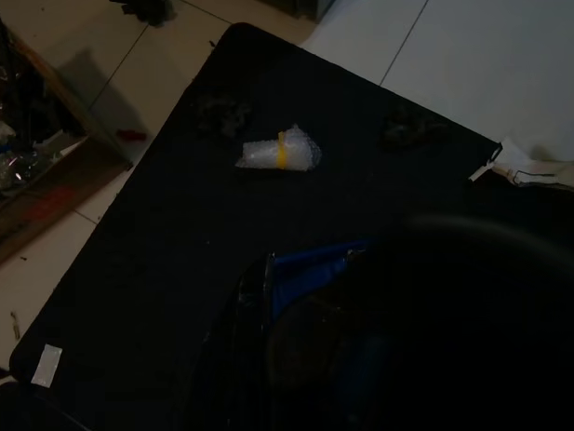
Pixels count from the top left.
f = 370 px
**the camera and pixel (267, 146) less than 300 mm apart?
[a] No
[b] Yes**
a

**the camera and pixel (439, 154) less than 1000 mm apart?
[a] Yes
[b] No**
a

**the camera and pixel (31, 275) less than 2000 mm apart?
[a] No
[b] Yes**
b

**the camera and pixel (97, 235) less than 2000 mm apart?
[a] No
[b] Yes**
b

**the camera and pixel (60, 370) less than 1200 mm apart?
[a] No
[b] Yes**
b

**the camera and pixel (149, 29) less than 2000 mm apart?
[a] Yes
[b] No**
a

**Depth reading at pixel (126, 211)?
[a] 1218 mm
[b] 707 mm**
b

